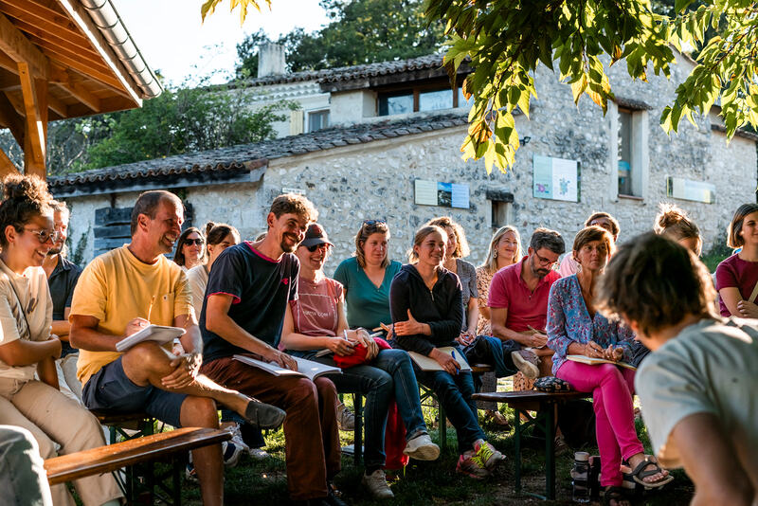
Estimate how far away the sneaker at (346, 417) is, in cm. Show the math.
Opposite edges: (344, 404), (344, 431)
True size parallel to the image plane: about 23.1 cm
Size in pixels = 431 - 404 = 27 px
Focal length: about 790 px
Depth = focal length * true size / size in pixels = 790 * 23.1 / 27 = 675.9 cm
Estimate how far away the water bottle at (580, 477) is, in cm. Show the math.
Opposite edges: (579, 451), (580, 503)
True size parallel to the image plane: about 32.0 cm
Size in pixels = sqrt((580 - 579)^2 + (503 - 451)^2) = 52 px
Depth = focal length * true size / size in pixels = 790 * 32.0 / 52 = 486.2 cm
